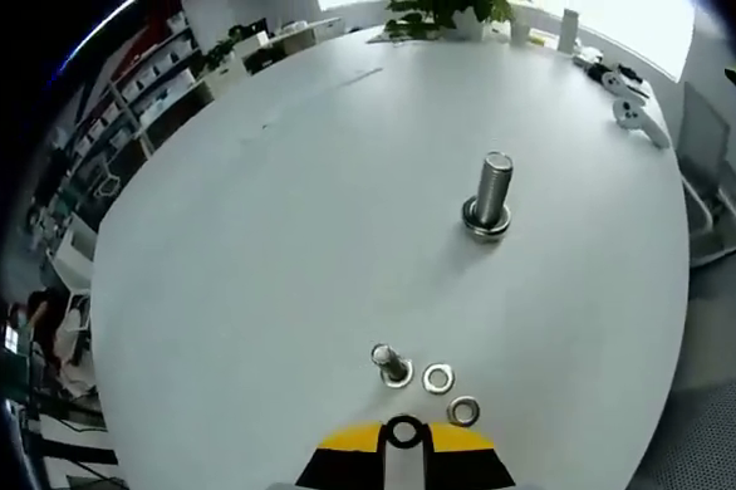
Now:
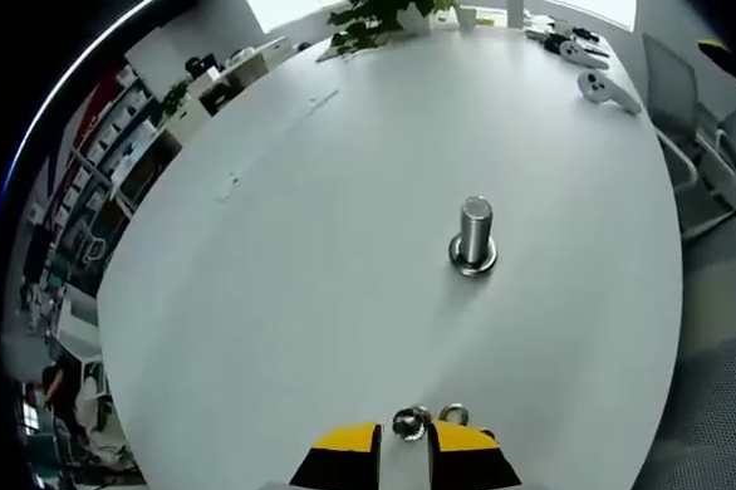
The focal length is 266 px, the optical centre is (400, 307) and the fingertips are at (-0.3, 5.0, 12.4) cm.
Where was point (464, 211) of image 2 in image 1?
[486, 161]
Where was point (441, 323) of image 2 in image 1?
[441, 283]
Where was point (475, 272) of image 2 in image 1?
[487, 232]
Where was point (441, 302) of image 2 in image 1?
[446, 259]
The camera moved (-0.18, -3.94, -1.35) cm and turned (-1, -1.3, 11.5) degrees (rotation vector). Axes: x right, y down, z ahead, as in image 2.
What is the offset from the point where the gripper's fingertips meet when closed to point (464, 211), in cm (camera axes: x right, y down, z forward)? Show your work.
Match in image 1: (486, 161)
Lens distortion: too large to triangulate
Depth by eye ≈ 14.1 cm
Right of the camera ≈ 3.6 cm
Down from the camera ≈ -5.4 cm
Offset = (right, down, depth) - fingertips = (3.6, -5.4, 14.1) - (-0.3, 5.0, 12.4) = (3.9, -10.4, 1.7) cm
Between the fingers? no
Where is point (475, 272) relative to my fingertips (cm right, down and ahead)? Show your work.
Match in image 1: (487, 232)
Lens distortion: small
Corrected for the turn = (487, 232) rotated by (1, 1.3, -11.5) degrees = (477, 210)
Shift in y = 210 - 272 = -62 px
Pixels from centre = 210 - 307 = -97 px
Depth = (focal length × move down - pixels from centre × move ahead) / shift = (266 × (-3.94) - (-97) × (-1.35)) / (-62) = (-1048.04 - 130.95) / (-62) = -1178.99 / (-62) = 19.0 cm
Right of the camera ≈ 5.6 cm
Down from the camera ≈ -2.6 cm
Offset = (right, down, depth) - fingertips = (5.6, -2.6, 19.0) - (-0.3, 5.0, 12.4) = (5.9, -7.6, 6.6) cm
Between the fingers? no
